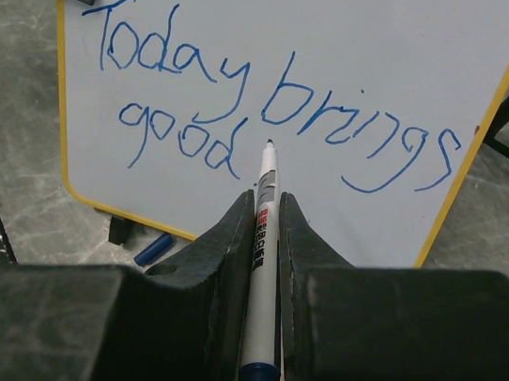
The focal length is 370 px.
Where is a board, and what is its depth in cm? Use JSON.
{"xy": [366, 53], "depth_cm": 26.5}
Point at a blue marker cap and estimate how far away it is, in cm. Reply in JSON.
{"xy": [158, 248], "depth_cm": 36.7}
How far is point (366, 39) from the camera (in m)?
0.262
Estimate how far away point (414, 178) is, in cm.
28.8
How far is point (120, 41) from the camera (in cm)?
30.2
